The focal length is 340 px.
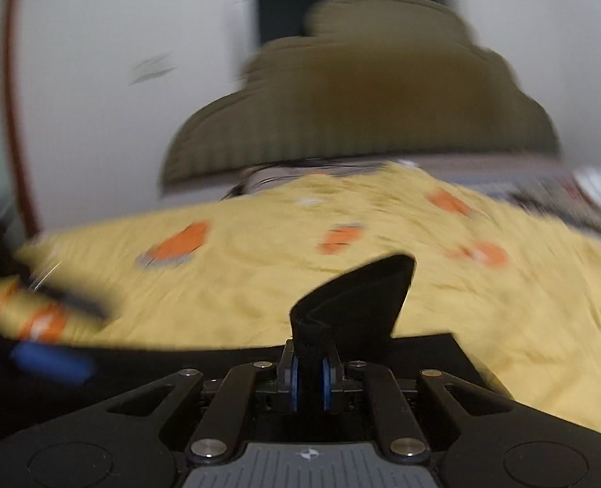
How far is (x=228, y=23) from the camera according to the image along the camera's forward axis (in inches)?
49.64

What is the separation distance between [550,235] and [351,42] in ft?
4.089

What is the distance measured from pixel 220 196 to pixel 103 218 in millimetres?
610

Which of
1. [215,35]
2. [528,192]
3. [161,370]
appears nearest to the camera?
[161,370]

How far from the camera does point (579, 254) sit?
386mm

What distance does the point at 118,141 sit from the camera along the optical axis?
1357 mm

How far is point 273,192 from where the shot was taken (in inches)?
34.89

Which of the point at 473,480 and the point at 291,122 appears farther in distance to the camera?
the point at 291,122

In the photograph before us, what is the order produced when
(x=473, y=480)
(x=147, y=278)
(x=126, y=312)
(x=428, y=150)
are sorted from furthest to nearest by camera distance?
1. (x=428, y=150)
2. (x=147, y=278)
3. (x=126, y=312)
4. (x=473, y=480)

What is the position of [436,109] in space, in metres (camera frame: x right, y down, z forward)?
(0.651, -0.665, 1.463)

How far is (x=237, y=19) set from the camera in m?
1.261

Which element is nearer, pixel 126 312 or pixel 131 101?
pixel 126 312

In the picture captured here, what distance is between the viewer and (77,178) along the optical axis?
1377 millimetres

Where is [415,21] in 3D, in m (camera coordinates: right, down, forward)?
(0.537, -1.089, 1.304)

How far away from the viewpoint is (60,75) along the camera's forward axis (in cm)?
118.2

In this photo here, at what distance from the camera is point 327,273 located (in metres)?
0.425

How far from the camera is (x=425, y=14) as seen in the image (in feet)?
4.265

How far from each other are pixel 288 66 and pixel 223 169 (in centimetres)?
53.9

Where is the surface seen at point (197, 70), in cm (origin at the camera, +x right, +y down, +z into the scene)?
(-45.6, -77.4, 131.3)

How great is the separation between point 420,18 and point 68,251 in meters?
1.709

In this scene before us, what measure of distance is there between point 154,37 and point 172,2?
0.651 feet

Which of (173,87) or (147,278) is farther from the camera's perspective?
(173,87)

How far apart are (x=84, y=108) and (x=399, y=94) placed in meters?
1.484
